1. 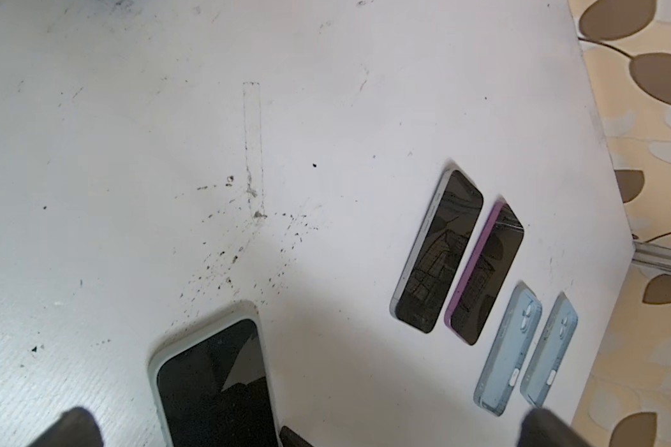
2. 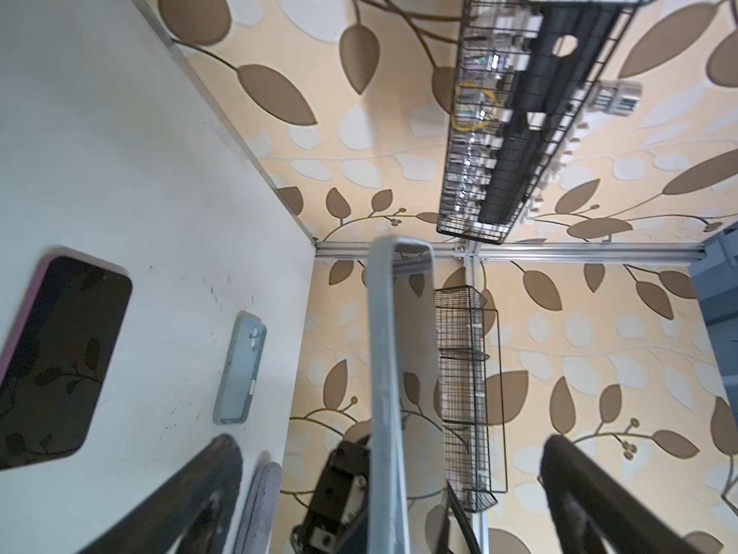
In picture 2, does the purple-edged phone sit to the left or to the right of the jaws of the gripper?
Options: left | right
left

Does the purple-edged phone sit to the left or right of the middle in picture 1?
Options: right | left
right

